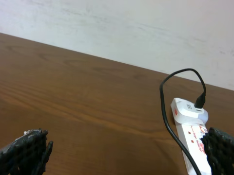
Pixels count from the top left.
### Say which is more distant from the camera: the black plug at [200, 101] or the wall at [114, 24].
The wall

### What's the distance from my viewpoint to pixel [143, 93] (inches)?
About 17.5 inches

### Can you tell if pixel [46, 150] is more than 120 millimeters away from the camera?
No

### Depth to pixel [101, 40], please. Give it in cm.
About 59.5 centimeters

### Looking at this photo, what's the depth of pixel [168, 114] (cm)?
About 38.2 centimeters

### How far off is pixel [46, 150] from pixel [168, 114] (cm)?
About 33.4 centimeters

